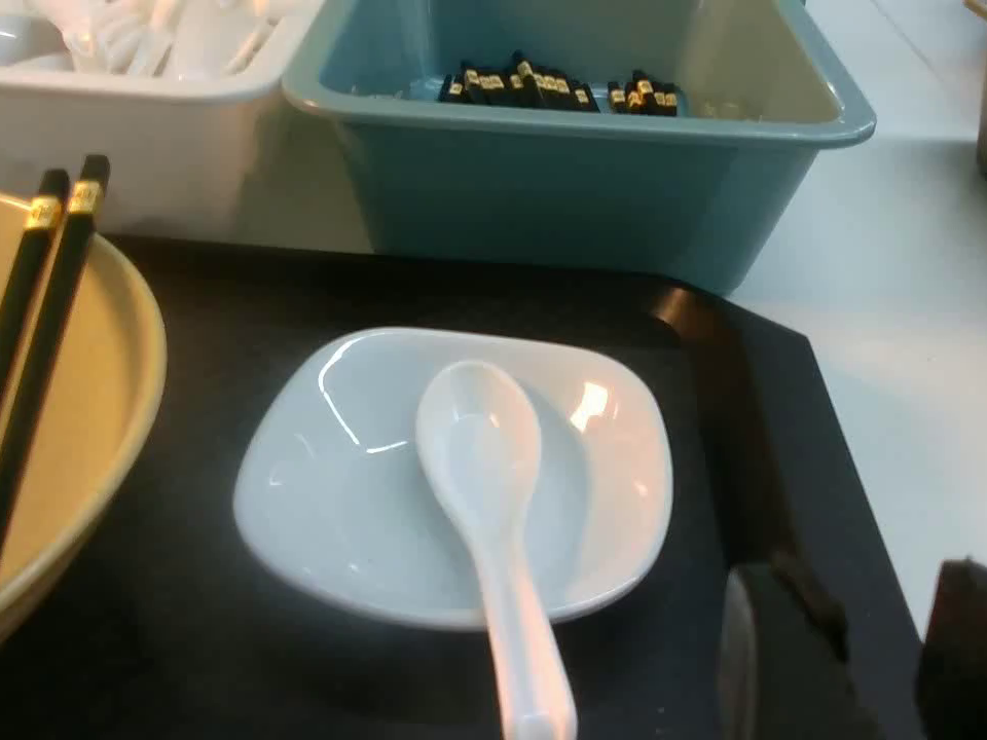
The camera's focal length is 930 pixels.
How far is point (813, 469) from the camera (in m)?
0.309
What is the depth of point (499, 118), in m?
0.367
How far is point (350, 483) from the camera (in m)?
0.292
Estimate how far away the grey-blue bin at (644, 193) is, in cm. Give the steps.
Actual size ≈ 20.5 cm
Opposite edges: (341, 146), (844, 146)
Size in pixels = 844 - 341 = 503 px
Depth = focal length × actual size / size in pixels = 930 × 20.5 / 503 = 37.9 cm
